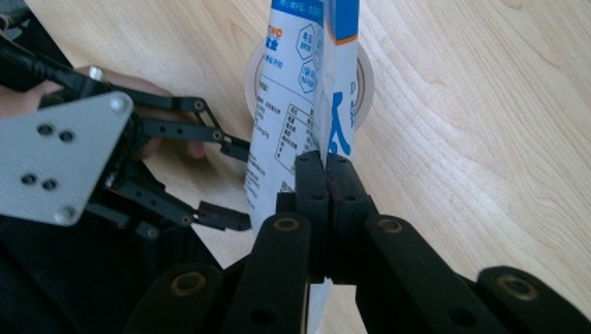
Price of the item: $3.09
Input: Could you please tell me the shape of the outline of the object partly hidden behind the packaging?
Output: Its visible outline is round, like a ring or a disc.
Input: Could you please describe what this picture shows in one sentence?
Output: A black gripper is holding a white and blue printed package over a light wood-grain surface, with a second gripper and part of a person's hand at the left.
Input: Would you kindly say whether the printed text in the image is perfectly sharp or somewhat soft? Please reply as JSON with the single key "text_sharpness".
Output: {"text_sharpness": "somewhat soft"}
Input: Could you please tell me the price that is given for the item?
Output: The price given for the item is $3.09.
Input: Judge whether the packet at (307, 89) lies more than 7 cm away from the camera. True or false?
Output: True
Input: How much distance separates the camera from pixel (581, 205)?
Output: 29.0 cm
